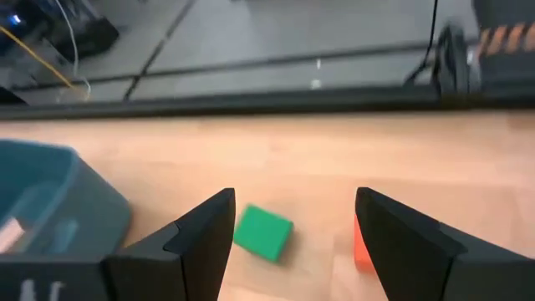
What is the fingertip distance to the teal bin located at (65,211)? Around 6.8 in to the teal bin located at (65,211).
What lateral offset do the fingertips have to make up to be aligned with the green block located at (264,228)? About 0.5 in to the left.
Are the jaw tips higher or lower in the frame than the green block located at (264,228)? The jaw tips are higher in the frame.
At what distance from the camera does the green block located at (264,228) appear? Somewhere near 7.3 in.
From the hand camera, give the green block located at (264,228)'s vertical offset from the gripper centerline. Approximately 2.3 in down.
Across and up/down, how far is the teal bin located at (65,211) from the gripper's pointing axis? To center the teal bin located at (65,211) on the tool axis, the gripper moves 6.0 in to the left and 2.0 in down.
